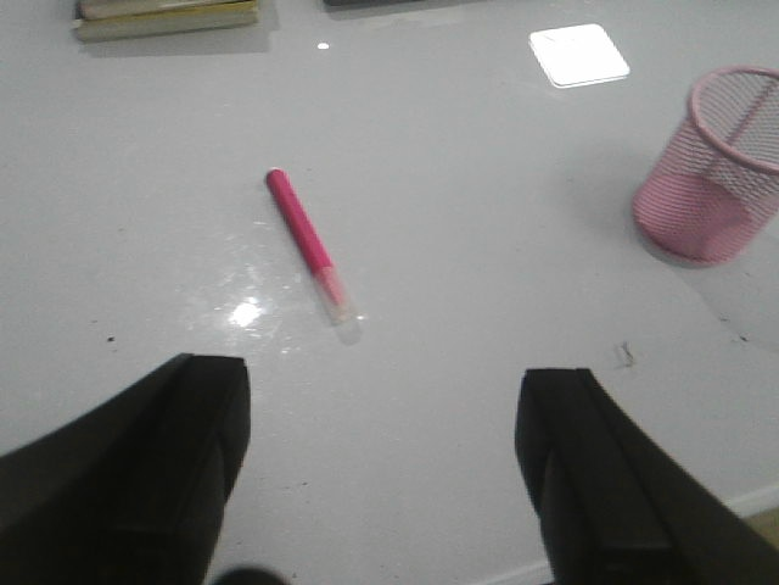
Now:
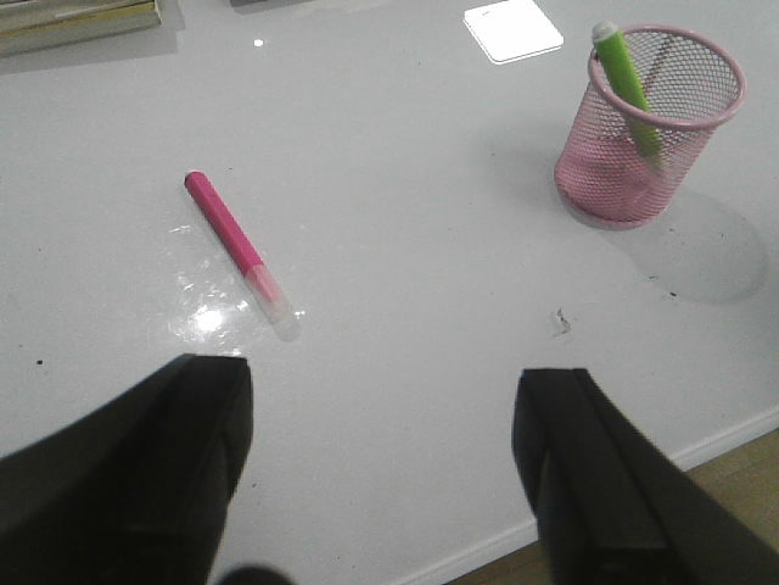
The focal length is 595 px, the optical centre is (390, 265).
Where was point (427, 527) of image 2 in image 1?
[473, 546]
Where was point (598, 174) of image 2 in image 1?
[677, 210]
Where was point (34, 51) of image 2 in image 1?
[132, 40]
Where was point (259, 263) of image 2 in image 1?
[329, 265]
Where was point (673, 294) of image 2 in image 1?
[743, 338]
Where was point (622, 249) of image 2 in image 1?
[695, 288]
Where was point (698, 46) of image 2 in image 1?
out of view
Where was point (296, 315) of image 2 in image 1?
[359, 319]
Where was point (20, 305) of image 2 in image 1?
[101, 281]
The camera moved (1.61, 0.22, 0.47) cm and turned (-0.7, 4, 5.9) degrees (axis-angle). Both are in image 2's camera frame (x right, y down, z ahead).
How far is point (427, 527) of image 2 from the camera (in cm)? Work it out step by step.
In image 1: (473, 546)
Lens distortion: small
Without the rotation = (473, 546) rotated by (0.7, -4, -5.9) degrees = (458, 527)
Disparity in x = 458 - 427 = 31 px
Pixels from centre = 458 - 390 = 68 px
Depth = (focal length * move right - pixels from centre * move ahead) / disparity = (595 * 1.61 - 68 * 0.47) / 31 = (957.95 - 31.96) / 31 = 925.99 / 31 = 29.9 cm
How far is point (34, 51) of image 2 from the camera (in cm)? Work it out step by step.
In image 1: (132, 40)
Lens distortion: small
Without the rotation = (132, 40) rotated by (0.7, -4, -5.9) degrees = (56, 55)
Disparity in x = 56 - 34 = 22 px
Pixels from centre = 56 - 390 = -334 px
Depth = (focal length * move right - pixels from centre * move ahead) / disparity = (595 * 1.61 - (-334) * 0.47) / 22 = (957.95 - (-156.98)) / 22 = 1114.93 / 22 = 50.7 cm
